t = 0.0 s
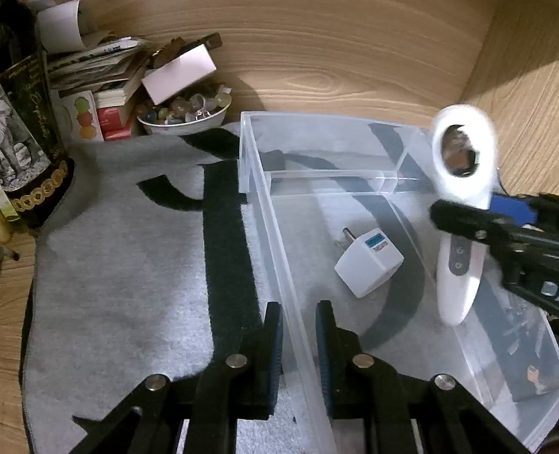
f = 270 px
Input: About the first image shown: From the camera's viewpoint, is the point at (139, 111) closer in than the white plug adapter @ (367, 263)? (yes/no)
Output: No.
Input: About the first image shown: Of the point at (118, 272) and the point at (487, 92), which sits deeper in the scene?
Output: Looks like the point at (487, 92).
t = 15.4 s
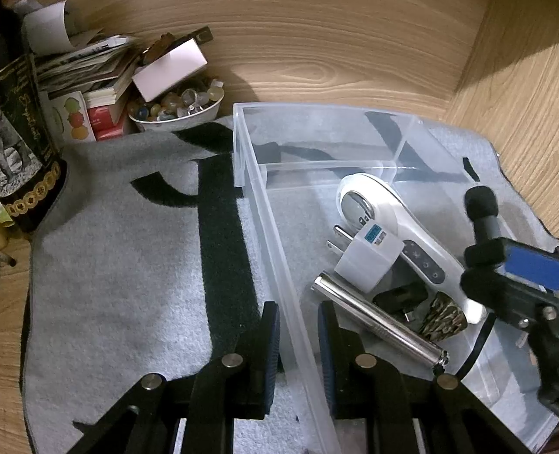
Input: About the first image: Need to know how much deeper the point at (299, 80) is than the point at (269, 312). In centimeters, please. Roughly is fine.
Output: Roughly 22 cm farther from the camera.
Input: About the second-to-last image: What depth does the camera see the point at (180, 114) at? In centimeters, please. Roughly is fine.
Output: Looks like 24 cm.
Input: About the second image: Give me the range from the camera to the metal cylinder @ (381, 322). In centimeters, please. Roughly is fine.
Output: About 14 cm from the camera.
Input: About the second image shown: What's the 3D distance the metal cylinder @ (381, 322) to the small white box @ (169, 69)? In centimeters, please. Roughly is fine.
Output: Around 28 cm.
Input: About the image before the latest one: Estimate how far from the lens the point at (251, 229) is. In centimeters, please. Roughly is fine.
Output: It's 21 cm away.
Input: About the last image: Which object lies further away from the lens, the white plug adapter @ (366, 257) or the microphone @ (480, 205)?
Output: The white plug adapter is farther.
